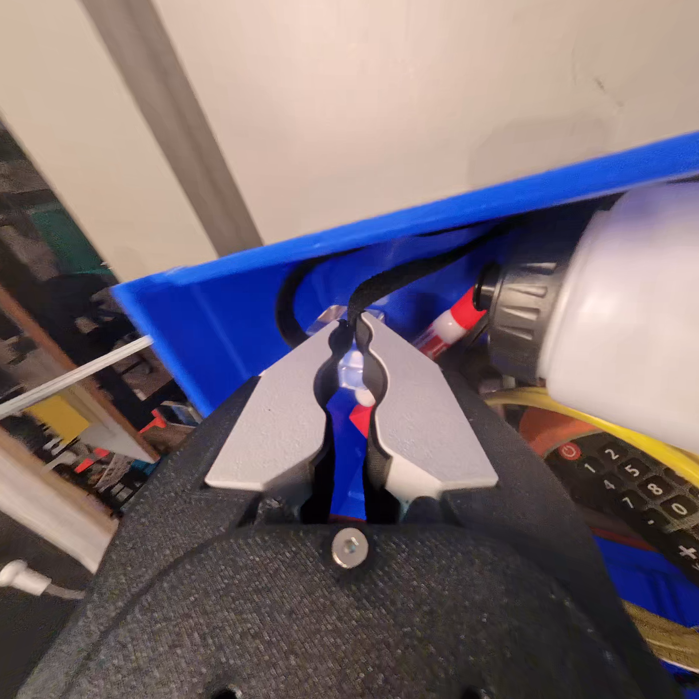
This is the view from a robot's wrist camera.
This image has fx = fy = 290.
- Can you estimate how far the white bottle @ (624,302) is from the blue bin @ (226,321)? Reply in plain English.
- 142 millimeters or so.
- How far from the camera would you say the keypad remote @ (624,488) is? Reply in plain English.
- The camera is 129 millimeters from the keypad remote @ (624,488).
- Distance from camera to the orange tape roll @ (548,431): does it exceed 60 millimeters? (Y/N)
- Y
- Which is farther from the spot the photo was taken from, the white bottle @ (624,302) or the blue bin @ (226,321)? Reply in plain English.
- I'd go with the blue bin.
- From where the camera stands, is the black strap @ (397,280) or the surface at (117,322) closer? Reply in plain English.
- The black strap @ (397,280) sits closer.
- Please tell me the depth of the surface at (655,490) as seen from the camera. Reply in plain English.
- I'd estimate 121 millimeters.
